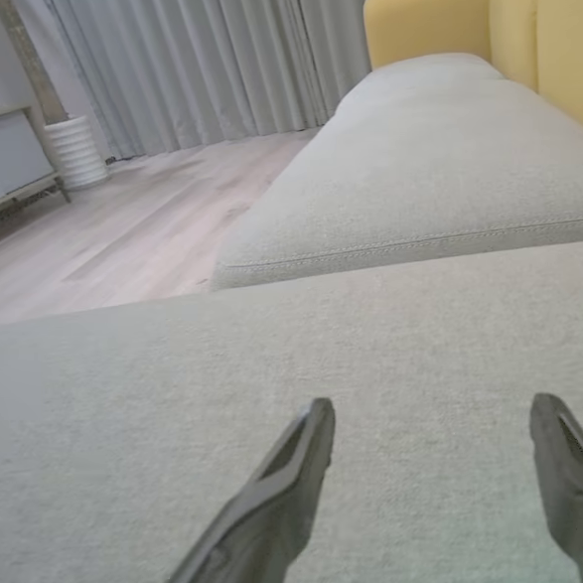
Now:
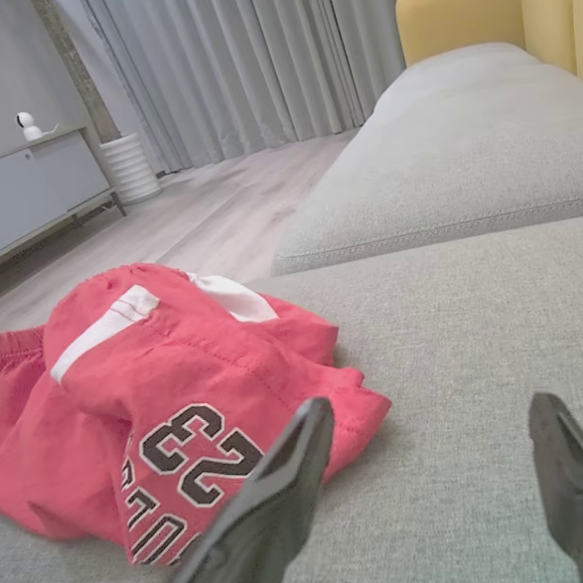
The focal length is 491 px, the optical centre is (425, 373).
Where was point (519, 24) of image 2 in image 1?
[486, 36]
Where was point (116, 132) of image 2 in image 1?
[64, 114]
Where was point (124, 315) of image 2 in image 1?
moved
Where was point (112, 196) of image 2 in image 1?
[56, 180]
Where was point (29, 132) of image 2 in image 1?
out of view
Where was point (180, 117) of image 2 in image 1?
[134, 102]
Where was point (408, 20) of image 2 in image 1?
[376, 23]
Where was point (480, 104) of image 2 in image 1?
[440, 117]
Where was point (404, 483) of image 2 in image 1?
[315, 558]
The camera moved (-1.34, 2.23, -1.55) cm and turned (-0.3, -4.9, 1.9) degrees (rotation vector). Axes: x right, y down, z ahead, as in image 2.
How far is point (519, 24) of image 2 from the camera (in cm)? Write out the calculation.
Match in image 1: (486, 36)
Lens distortion: small
Without the rotation = (486, 36) rotated by (0.3, 4.9, -1.9) degrees = (518, 25)
Parallax in x = 518 − 519 = -1 px, too small to triangulate
Estimated depth ≈ 226.7 cm
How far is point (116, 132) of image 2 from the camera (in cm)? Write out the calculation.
Match in image 1: (64, 114)
Lens distortion: too large to triangulate
Estimated depth ≈ 305.3 cm
